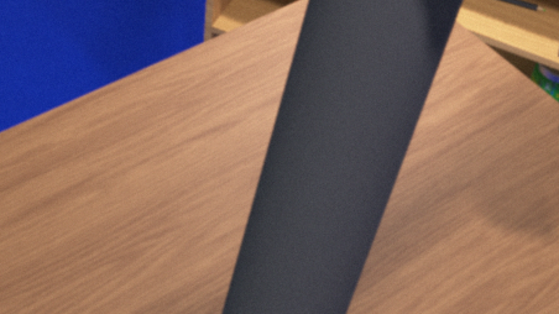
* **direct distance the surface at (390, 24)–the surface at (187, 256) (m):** 0.758
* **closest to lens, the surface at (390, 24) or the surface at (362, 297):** surface at (390, 24)
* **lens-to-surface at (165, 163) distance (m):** 1.175
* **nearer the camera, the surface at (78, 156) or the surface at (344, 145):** surface at (344, 145)
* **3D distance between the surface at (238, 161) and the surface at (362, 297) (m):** 0.209
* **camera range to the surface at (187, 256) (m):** 1.095
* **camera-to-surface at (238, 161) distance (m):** 1.188
